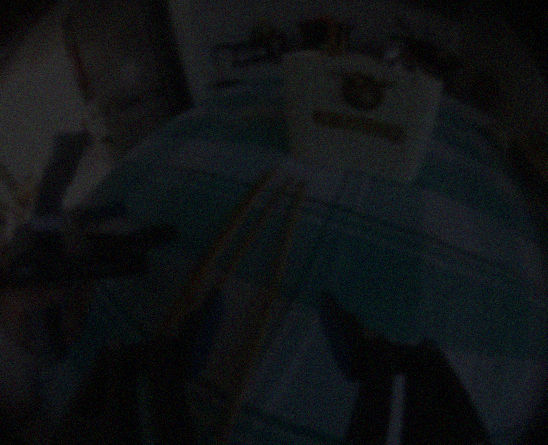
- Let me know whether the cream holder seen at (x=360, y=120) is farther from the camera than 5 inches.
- Yes.
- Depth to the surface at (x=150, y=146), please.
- Approx. 13.3 inches.
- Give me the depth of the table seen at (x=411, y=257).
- Approx. 5.7 inches.
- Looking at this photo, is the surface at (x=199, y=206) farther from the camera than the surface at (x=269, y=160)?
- No.
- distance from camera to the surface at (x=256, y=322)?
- Approx. 5.2 inches.
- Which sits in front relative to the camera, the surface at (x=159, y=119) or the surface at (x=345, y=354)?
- The surface at (x=345, y=354).
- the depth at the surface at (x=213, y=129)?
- Approx. 12.9 inches.
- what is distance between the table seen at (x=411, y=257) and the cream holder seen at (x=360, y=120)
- Approx. 5.2 inches.
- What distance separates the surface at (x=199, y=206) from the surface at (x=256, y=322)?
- Approx. 5.2 inches.
